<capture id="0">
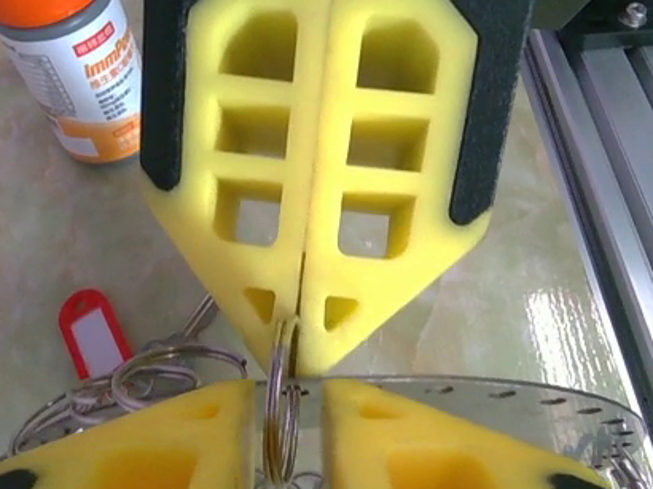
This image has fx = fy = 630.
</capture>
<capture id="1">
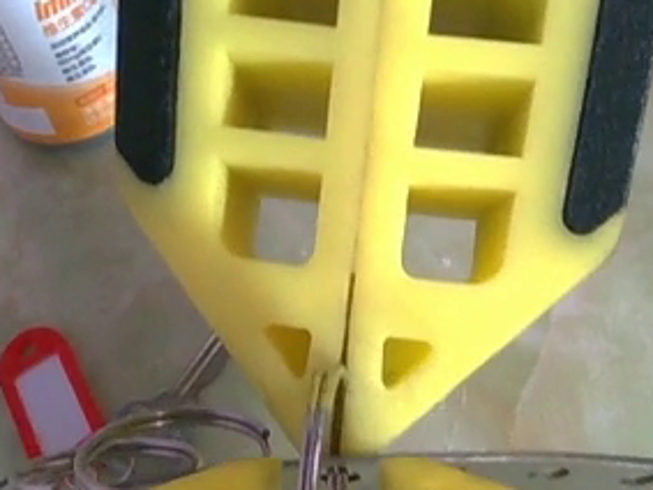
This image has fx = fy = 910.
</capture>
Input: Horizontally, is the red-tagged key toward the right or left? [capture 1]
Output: Left
